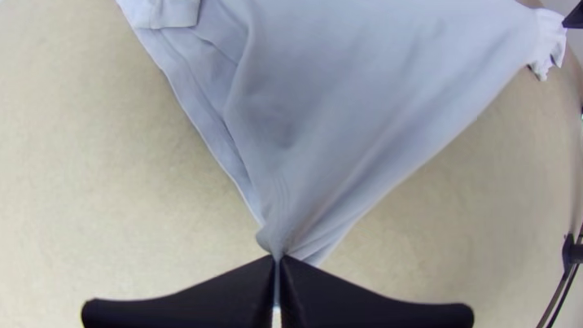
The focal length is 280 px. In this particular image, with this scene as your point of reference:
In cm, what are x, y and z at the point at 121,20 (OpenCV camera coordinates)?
(-14.8, -13.3, 19.4)

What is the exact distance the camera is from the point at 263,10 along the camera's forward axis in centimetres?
21.5

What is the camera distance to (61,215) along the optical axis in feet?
0.490

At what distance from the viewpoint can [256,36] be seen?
205 mm

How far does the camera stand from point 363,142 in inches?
7.51

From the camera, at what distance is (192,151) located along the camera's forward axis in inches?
7.04

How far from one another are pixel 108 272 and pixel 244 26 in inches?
8.22

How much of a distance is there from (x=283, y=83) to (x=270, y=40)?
1.63 inches

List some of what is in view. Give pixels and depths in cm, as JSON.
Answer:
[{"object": "t-shirt", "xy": [361, 70], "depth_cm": 21.6}]

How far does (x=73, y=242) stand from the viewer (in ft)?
0.483

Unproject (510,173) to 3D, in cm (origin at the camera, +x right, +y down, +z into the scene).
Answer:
(23.3, 0.4, 23.3)

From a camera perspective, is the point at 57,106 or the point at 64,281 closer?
the point at 64,281

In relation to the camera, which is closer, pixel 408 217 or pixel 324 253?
pixel 324 253

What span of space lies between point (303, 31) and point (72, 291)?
0.886 feet

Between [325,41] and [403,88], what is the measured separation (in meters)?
0.075

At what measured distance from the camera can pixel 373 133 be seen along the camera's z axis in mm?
196

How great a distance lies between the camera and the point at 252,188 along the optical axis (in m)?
0.181
